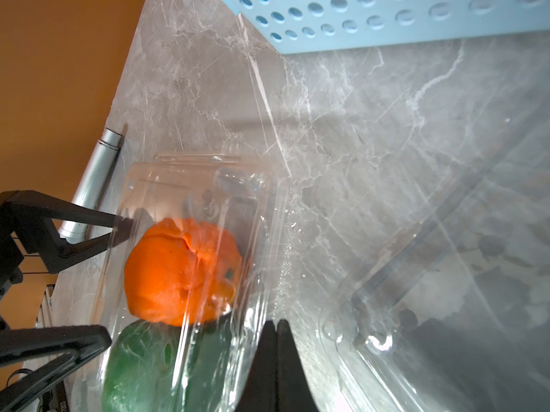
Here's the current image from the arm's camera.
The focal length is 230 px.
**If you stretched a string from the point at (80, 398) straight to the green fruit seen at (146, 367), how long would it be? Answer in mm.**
~283 mm

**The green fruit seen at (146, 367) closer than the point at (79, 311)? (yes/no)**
yes

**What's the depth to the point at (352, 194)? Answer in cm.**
It's 13.7 cm away.

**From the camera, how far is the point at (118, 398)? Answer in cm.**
14.8 cm from the camera.

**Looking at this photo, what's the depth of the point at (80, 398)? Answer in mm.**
Roughly 316 mm from the viewpoint.

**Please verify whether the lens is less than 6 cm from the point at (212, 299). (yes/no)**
no

